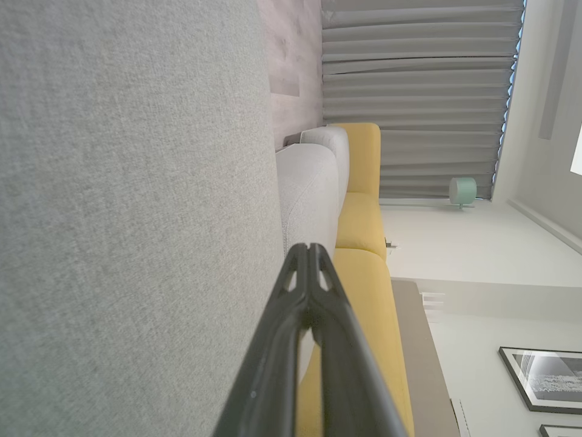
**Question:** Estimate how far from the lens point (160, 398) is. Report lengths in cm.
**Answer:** About 16.4 cm

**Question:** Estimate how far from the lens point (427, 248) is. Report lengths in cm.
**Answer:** About 238.0 cm

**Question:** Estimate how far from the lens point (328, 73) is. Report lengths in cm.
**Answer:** About 339.1 cm

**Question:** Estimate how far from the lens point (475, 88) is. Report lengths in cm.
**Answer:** About 313.1 cm

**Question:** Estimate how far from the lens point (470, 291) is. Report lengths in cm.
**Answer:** About 189.2 cm

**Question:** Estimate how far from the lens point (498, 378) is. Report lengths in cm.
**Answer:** About 145.5 cm

